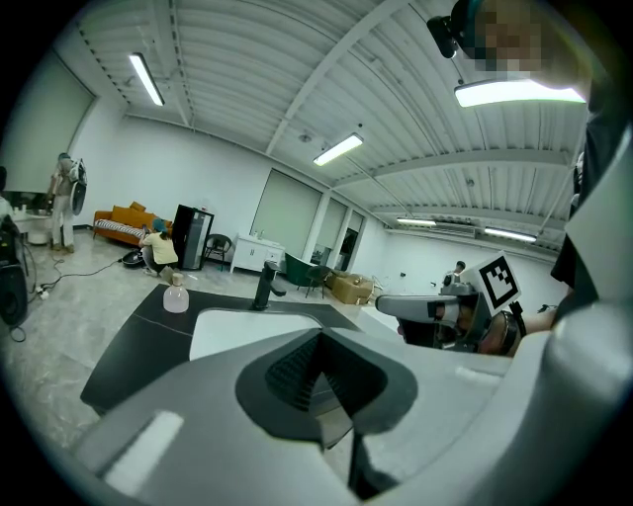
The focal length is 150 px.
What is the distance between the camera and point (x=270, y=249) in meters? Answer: 3.07 m.
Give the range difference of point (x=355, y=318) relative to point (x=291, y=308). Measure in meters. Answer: 1.97 m.
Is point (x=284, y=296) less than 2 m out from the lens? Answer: No.
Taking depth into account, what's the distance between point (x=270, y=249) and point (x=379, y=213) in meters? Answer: 3.41 m.
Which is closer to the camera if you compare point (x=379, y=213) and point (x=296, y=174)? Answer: Point (x=296, y=174).
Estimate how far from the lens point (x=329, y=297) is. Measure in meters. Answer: 3.33 m.
